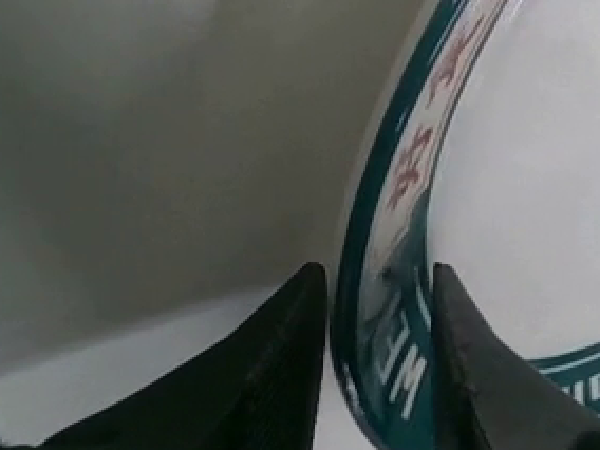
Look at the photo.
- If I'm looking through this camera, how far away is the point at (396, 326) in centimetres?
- ~15.4 centimetres
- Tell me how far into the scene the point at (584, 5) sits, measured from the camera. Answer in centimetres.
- ~13.7 centimetres
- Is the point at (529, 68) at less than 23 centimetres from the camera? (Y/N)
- Y
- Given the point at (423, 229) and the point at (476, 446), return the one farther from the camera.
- the point at (423, 229)
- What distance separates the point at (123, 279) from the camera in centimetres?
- ~13.3 centimetres
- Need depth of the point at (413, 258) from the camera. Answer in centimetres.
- ~15.3 centimetres
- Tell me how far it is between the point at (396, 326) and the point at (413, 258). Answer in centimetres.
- ~1.3 centimetres
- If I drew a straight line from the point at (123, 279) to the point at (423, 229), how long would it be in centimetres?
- ~5.4 centimetres
